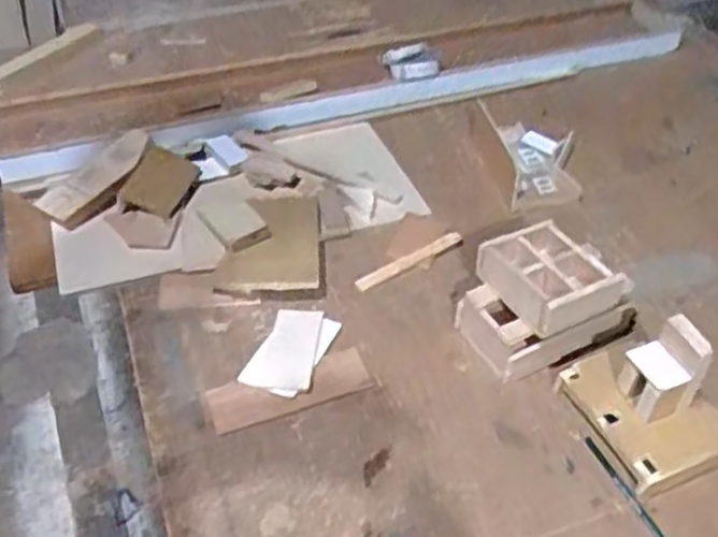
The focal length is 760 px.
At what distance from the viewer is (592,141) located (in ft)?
3.784

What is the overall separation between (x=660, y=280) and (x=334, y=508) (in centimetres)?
49.2

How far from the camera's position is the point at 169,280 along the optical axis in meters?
0.942

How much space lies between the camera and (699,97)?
123.1 cm

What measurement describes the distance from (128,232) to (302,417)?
366 millimetres

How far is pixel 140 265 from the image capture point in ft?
3.157

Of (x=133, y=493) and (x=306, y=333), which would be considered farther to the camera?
(x=133, y=493)

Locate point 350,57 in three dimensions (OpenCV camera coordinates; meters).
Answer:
(-0.014, -0.358, 1.282)

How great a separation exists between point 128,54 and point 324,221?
548mm

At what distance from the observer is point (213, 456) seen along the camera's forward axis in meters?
0.767

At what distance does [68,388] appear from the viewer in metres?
1.750

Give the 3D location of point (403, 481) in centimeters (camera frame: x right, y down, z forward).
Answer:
(4.4, 20.9, 74.2)

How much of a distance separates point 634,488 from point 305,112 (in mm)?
746

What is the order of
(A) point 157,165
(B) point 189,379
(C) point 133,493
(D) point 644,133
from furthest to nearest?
(C) point 133,493
(D) point 644,133
(A) point 157,165
(B) point 189,379

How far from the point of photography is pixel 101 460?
1645mm

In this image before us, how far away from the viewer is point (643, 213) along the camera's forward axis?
1025 millimetres

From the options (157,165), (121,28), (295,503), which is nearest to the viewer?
(295,503)

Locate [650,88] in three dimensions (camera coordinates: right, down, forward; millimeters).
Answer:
(483, -298, 1250)

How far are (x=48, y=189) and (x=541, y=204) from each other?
0.679 metres

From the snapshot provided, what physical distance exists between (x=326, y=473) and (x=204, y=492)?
12.0 centimetres

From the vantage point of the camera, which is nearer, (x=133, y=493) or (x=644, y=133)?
(x=644, y=133)

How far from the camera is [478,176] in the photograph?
1081mm

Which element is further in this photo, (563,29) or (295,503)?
(563,29)
